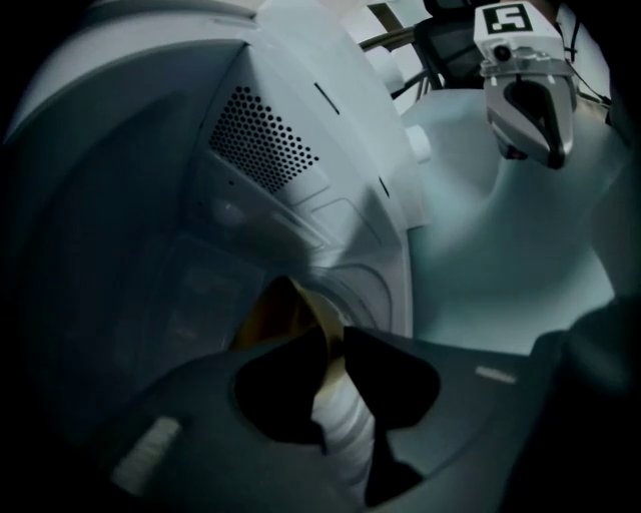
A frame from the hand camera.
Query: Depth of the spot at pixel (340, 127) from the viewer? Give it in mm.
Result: 72 millimeters or so.
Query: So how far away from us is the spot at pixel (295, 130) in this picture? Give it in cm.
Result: I'd estimate 6.8 centimeters.
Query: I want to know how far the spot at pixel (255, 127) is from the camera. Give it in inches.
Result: Depth: 2.5 inches.
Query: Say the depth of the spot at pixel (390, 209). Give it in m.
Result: I'd estimate 0.133 meters.
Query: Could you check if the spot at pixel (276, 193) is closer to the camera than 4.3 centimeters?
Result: No
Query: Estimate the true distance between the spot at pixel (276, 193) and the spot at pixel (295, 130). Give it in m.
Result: roughly 0.049 meters
